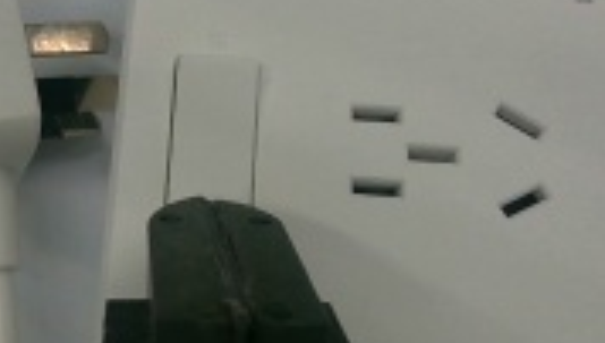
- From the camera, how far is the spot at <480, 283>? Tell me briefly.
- Along the camera's viewing axis, the spot at <480, 283> is 0.119 meters out.
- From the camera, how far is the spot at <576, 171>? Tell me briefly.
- Along the camera's viewing axis, the spot at <576, 171> is 0.129 meters out.
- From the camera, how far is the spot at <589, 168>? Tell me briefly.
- Along the camera's viewing axis, the spot at <589, 168> is 0.129 meters out.
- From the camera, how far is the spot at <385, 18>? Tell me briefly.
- Along the camera's viewing axis, the spot at <385, 18> is 0.131 meters out.
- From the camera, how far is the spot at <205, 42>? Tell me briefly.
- Along the camera's viewing axis, the spot at <205, 42> is 0.124 meters out.
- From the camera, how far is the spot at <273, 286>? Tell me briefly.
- Along the camera's viewing axis, the spot at <273, 286> is 0.080 meters out.
